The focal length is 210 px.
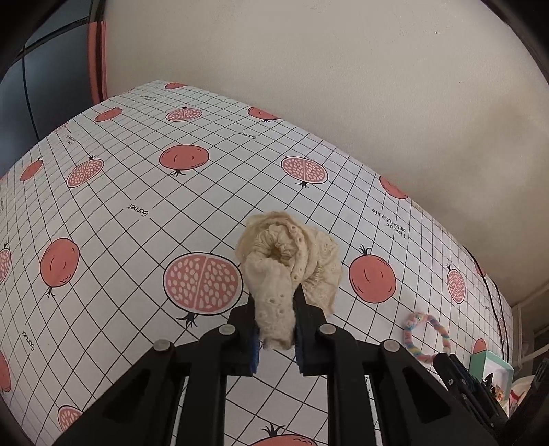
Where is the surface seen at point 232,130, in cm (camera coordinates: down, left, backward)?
(-17.8, 6.9, -32.1)

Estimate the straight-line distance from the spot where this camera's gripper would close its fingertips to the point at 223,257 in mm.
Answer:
82

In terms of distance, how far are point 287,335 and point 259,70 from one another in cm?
53.3

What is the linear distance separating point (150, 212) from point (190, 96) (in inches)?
13.79

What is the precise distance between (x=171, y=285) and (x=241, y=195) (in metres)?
0.130

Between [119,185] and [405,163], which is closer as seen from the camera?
[119,185]

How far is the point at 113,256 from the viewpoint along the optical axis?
0.165 meters

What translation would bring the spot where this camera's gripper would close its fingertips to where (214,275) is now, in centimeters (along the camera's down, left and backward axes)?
(0.1, 5.3, -5.3)

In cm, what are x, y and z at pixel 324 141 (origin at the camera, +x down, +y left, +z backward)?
(-17.8, -9.7, -36.3)

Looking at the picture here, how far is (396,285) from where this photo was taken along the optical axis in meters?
0.222

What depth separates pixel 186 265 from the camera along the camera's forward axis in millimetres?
182

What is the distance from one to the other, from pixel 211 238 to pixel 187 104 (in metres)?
0.342

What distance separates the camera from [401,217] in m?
0.299

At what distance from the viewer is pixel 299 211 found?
0.818 ft

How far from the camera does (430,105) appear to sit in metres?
0.257

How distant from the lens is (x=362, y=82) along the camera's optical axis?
1.008 feet

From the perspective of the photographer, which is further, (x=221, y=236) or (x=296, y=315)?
(x=221, y=236)

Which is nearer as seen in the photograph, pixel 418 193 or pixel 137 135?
pixel 137 135

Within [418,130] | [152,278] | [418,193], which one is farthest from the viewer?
[418,193]

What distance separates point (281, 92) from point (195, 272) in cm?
43.7

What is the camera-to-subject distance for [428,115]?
0.273 metres

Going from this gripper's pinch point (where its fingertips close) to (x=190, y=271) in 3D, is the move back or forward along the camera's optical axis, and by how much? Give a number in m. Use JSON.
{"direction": "forward", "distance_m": 0.049}

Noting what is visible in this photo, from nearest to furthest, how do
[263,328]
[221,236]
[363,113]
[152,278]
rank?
1. [263,328]
2. [152,278]
3. [221,236]
4. [363,113]

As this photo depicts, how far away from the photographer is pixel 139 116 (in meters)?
0.309

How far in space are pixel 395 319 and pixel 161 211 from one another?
0.286 metres

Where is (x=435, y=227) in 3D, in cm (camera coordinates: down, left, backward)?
(-1.7, -30.7, -31.3)

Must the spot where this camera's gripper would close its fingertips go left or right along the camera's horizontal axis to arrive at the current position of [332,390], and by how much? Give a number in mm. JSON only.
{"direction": "right", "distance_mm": 18}
